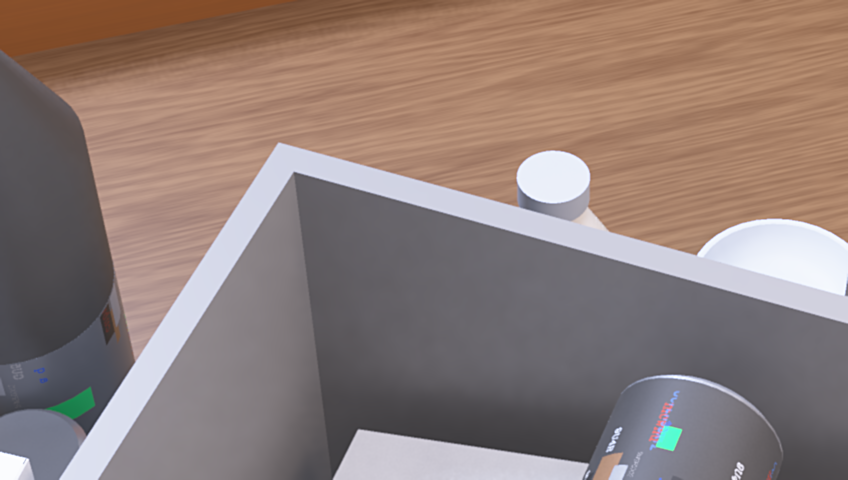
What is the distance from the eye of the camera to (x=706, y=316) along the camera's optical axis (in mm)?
812

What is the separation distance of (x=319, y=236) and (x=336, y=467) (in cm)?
15.8

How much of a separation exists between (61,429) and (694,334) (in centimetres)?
26.0

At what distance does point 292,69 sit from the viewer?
1.216 m

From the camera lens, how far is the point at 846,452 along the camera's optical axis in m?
0.836

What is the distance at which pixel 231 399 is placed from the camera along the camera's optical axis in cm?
85.1

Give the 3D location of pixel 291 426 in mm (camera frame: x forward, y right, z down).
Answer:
(926, -57, 80)

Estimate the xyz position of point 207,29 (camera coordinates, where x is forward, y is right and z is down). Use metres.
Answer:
(1.243, -0.125, -0.122)

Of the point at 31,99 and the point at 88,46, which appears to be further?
the point at 88,46

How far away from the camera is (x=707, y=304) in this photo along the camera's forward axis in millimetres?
807

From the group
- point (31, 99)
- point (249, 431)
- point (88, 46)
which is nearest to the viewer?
point (31, 99)

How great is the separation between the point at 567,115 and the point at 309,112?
14.3 centimetres

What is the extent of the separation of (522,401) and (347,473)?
81 mm

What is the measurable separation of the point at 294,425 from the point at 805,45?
17.13 inches

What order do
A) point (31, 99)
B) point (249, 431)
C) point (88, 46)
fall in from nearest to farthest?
point (31, 99) → point (249, 431) → point (88, 46)

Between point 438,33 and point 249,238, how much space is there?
42.9cm

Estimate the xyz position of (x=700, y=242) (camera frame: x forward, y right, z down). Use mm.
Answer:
(1113, 143, 1)

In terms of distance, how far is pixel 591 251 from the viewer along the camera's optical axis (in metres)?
0.813

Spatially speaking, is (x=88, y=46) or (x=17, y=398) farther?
(x=88, y=46)

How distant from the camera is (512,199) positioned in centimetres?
113.9

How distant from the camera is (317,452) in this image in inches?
38.13

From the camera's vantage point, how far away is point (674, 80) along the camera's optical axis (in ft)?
3.925

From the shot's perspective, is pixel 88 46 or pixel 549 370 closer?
pixel 549 370
